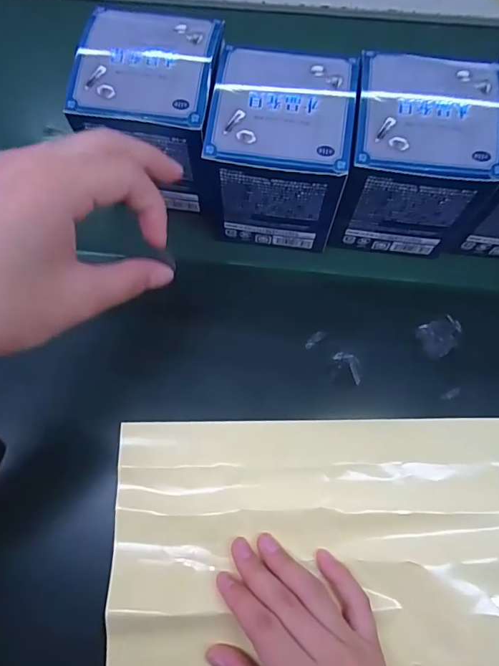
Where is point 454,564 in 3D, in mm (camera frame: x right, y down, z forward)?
(120, 135, 270)

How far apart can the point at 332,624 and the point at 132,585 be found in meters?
0.116

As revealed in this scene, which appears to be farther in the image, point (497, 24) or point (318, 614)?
point (497, 24)

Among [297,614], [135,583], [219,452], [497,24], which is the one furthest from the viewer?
[497,24]

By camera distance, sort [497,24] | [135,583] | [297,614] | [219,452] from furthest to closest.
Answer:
[497,24]
[219,452]
[135,583]
[297,614]

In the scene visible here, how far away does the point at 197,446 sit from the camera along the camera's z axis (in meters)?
0.309

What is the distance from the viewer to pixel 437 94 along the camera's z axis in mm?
263

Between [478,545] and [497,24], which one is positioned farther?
[497,24]

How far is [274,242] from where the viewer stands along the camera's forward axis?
0.329 meters

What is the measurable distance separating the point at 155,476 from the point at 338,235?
20.2 cm

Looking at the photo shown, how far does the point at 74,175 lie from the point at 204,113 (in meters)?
0.121

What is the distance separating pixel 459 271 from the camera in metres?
0.342

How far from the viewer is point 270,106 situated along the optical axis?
25.9 cm

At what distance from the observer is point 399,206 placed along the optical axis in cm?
28.1

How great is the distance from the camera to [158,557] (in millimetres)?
277

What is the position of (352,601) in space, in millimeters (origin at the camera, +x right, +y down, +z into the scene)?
(58, 151, 258)

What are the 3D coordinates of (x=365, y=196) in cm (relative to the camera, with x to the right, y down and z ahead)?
(6.9, -8.1, 27.8)

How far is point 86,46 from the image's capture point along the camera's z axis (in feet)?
0.888

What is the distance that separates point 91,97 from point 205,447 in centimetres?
22.5

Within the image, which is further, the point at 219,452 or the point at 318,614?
the point at 219,452

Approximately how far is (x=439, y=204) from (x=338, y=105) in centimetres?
8.2

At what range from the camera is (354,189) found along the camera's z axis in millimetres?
272

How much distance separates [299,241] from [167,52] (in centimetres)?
14.0
